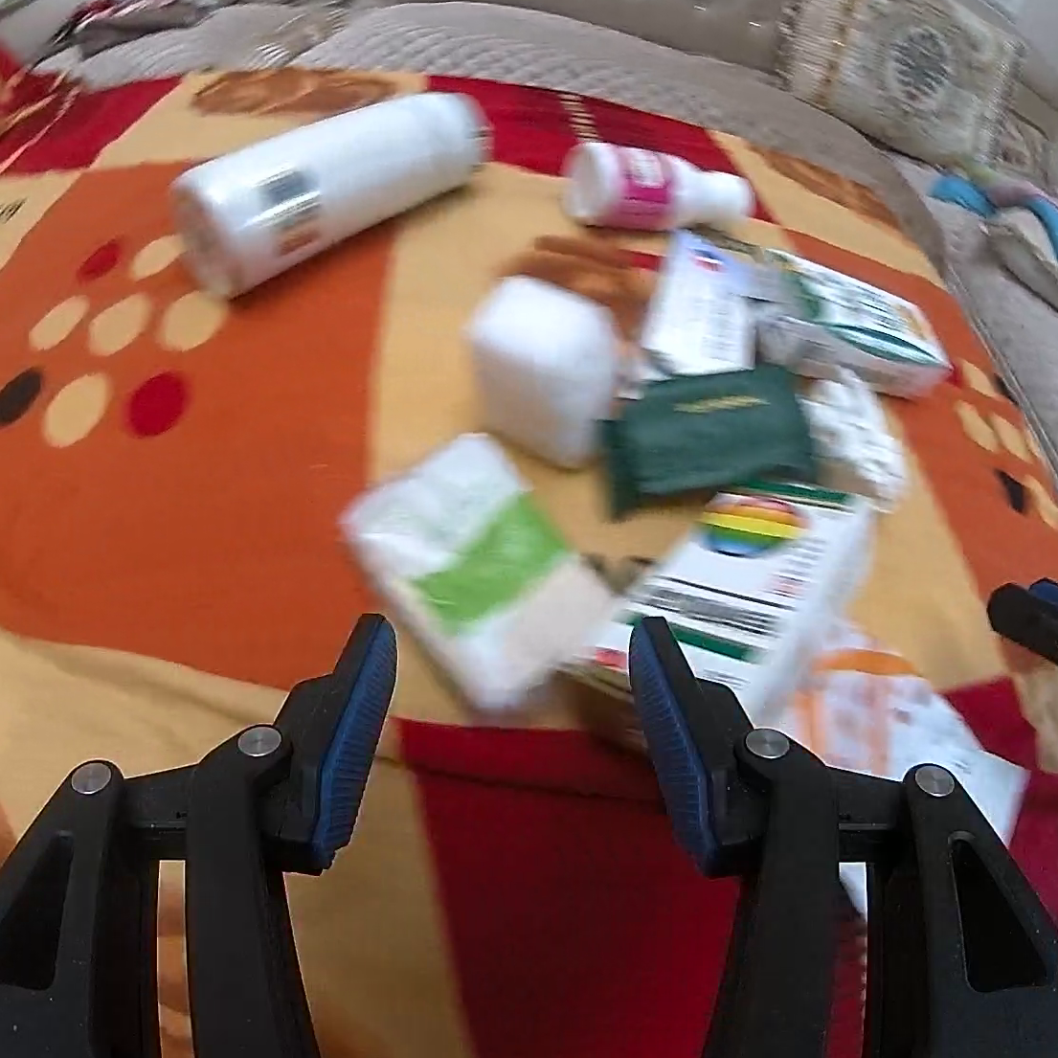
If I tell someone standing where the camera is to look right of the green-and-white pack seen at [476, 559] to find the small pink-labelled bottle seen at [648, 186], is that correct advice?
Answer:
yes
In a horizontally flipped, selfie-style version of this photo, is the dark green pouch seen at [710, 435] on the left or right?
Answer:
left
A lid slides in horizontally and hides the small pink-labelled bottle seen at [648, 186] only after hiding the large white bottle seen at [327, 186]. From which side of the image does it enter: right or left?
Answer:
left
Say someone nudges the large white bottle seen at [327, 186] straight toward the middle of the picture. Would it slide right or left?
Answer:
right
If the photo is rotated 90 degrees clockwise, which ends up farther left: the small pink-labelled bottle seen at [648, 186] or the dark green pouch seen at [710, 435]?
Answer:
the dark green pouch
